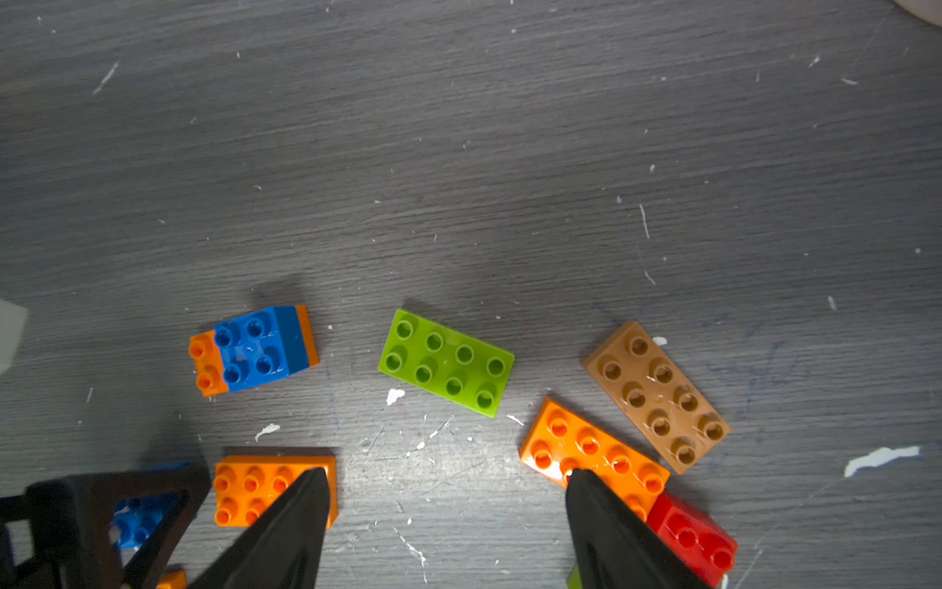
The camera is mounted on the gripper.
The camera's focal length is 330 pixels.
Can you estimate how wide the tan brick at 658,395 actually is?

3.2cm

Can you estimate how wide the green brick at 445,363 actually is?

3.1cm

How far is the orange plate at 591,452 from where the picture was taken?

15.5cm

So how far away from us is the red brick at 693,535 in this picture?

14.2cm

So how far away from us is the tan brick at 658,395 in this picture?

15.4cm

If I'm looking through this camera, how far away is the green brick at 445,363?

16.3cm

